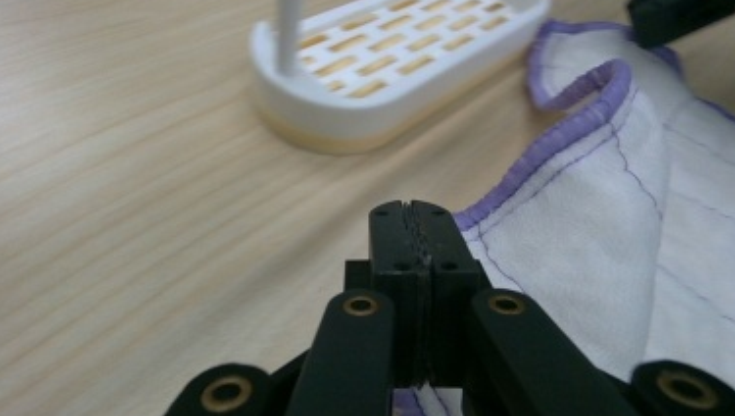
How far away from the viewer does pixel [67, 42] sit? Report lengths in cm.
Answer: 17 centimeters.
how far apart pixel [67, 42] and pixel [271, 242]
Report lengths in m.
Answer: 0.13 meters.
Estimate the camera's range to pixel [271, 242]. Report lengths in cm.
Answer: 14 centimeters.
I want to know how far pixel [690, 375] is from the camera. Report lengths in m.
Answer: 0.06 meters.
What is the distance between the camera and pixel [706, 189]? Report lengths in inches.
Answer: 7 inches.
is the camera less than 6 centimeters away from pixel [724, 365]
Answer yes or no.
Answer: No.
